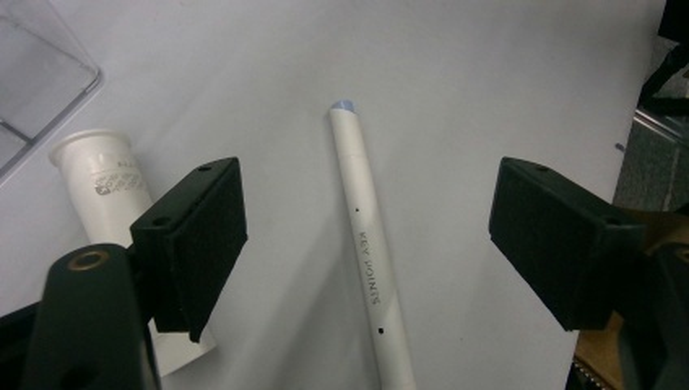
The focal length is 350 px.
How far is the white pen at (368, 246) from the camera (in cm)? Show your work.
Physical size ≈ 1.3 cm
Opposite edges: (356, 249), (386, 243)
Apparent size = √((386 − 356)² + (249 − 243)²) = 31 px
Distance = focal length × physical size / apparent size = 350 × 1.3 / 31 = 14.7 cm
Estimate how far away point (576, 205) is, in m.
0.07
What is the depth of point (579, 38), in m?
0.21
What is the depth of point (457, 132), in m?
0.18
